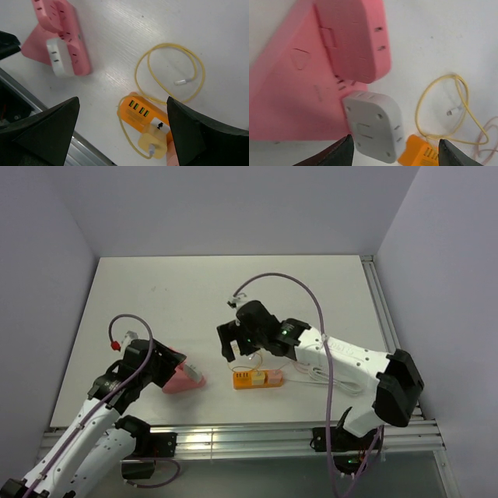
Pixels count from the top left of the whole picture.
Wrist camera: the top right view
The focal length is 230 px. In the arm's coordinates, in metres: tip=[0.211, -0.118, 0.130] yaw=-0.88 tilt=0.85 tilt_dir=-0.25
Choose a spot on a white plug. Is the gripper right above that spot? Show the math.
White plug: at (372, 126)
Spot straight below the gripper: (335, 106)
Offset right in the image ≈ 0.016 m
Offset up in the image ≈ -0.012 m
Image right, in the arm's axes = (cos(yaw), sin(yaw)) = (cos(-0.88), sin(-0.88)) = (0.637, -0.771)
Image up, in the arm's axes = (-sin(yaw), cos(yaw)) = (0.771, 0.637)
Move = offset right × image right + offset up × image up = 0.016 × (0.637, -0.771) + (-0.012) × (0.771, 0.637) = (0.001, -0.020) m
Target = tip + move = (0.211, -0.118) + (0.001, -0.020) = (0.212, -0.138) m
Length of the move = √(0.001² + (-0.020)²) = 0.02002 m
Lined up (within 0.02 m)? 0.02002 ≥ 0.02, so no
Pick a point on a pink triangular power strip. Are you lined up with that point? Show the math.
Pink triangular power strip: at (283, 90)
Spot straight below the gripper: (335, 106)
Offset right in the image ≈ -0.041 m
Offset up in the image ≈ 0.025 m
Image right, in the arm's axes = (cos(yaw), sin(yaw)) = (cos(-0.88), sin(-0.88)) = (0.637, -0.771)
Image up, in the arm's axes = (-sin(yaw), cos(yaw)) = (0.771, 0.637)
Move = offset right × image right + offset up × image up = -0.041 × (0.637, -0.771) + 0.025 × (0.771, 0.637) = (-0.007, 0.048) m
Target = tip + move = (0.211, -0.118) + (-0.007, 0.048) = (0.204, -0.070) m
Length of the move = √((-0.007)² + 0.048²) = 0.049 m
Lined up (within 0.02 m)? 0.049 ≥ 0.02, so no
